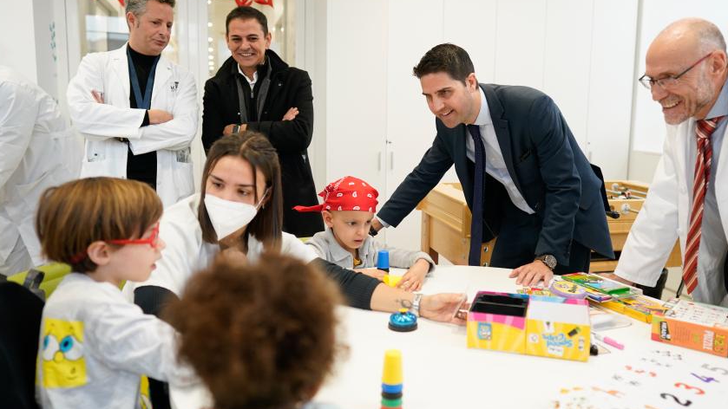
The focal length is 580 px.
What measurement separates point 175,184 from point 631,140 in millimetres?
4167

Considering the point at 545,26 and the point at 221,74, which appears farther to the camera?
the point at 545,26

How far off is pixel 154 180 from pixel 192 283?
208cm

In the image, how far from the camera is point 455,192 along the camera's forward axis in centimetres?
335

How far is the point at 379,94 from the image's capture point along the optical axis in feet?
14.5

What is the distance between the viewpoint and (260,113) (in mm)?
2797

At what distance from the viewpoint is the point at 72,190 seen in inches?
45.3

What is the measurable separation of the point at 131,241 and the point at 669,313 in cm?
130

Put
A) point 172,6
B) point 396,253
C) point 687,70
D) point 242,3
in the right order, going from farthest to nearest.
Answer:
point 242,3 → point 172,6 → point 396,253 → point 687,70

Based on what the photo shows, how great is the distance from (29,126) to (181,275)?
6.49 feet

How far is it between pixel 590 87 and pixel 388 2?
78.3 inches

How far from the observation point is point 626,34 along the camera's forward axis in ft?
16.5

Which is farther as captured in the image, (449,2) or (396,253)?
(449,2)

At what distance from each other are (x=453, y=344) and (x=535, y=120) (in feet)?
3.43

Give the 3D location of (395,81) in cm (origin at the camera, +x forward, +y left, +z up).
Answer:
(443, -24, 94)

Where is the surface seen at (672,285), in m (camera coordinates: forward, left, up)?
(4.33, -2.30, -0.61)

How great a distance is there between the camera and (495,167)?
2.30 meters

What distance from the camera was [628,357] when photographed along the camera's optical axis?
133cm

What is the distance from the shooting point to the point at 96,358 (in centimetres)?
113

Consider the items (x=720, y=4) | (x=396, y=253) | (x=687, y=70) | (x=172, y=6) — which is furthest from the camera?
(x=720, y=4)

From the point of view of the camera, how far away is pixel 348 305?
1646mm

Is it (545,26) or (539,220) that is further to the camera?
(545,26)

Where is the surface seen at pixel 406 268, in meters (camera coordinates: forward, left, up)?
(2.10, -0.15, -0.23)
